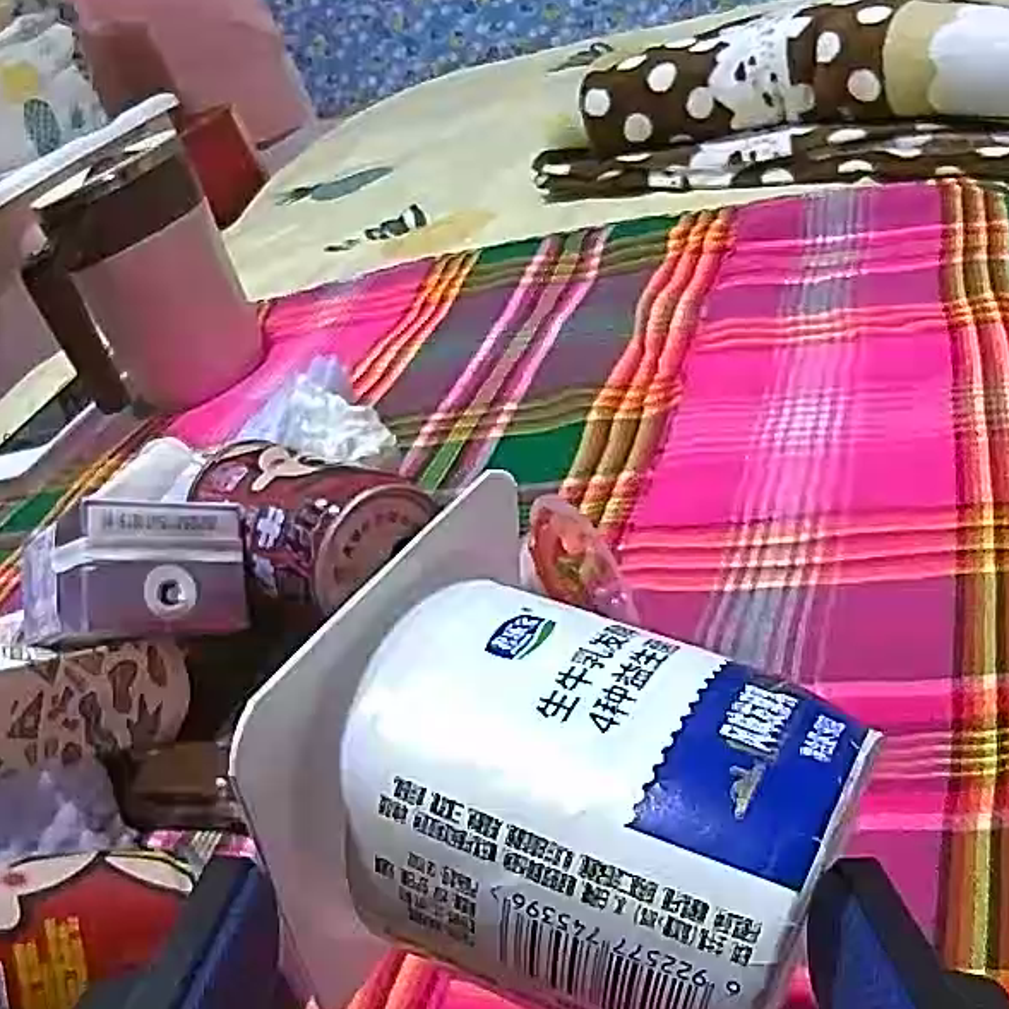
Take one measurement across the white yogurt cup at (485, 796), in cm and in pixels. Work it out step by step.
Actual span ≈ 6.5 cm
Edge pixels: (286, 667), (784, 992)
Span in pixels = sqrt((784 - 286)^2 + (992 - 667)^2) = 595 px
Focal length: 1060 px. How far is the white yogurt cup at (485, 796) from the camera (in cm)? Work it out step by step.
Distance from the camera = focal length * actual span / span in pixels = 1060 * 6.5 / 595 = 11.6 cm
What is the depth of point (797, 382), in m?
0.348
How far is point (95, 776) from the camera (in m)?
0.268
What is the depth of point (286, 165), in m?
1.375
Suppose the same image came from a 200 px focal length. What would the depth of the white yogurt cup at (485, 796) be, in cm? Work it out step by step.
Distance from the camera = focal length * actual span / span in pixels = 200 * 6.5 / 595 = 2.2 cm
